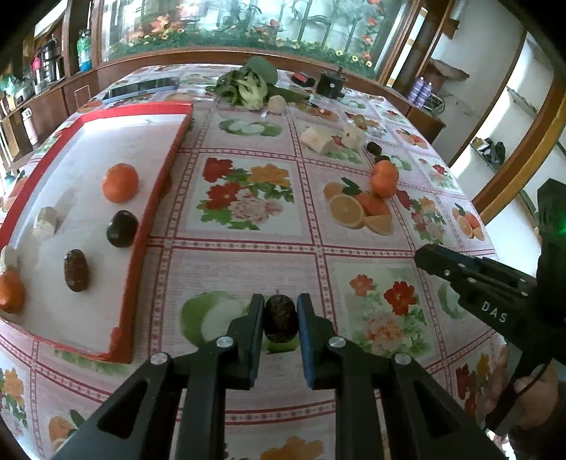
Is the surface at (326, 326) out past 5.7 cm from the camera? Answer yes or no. yes
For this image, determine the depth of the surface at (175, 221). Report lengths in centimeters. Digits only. 16.4
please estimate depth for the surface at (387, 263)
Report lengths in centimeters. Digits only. 19.3
